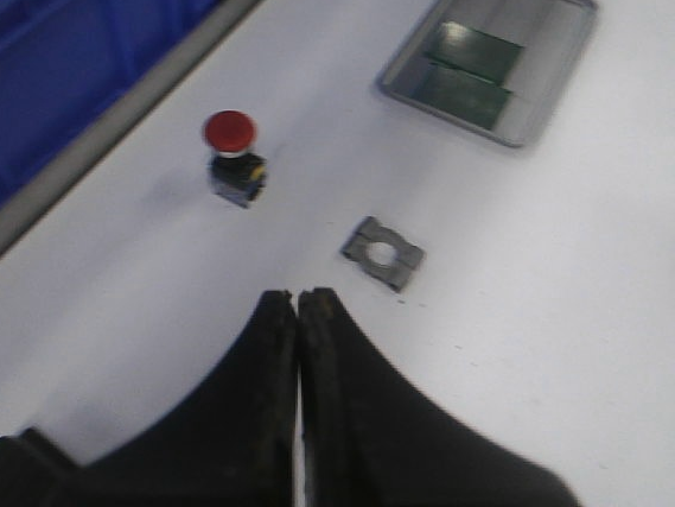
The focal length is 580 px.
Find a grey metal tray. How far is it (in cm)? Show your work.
Location: (486, 62)
Edges: (425, 16), (564, 82)
Span in pixels = sqrt((564 - 425)^2 + (82 - 16)^2) = 154 px
True span ≈ 15.5 cm
Depth = focal length * true span / span in pixels = 580 * 15.5 / 154 = 58.4 cm
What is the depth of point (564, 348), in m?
0.412
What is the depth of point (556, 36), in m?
0.622
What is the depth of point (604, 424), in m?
0.381
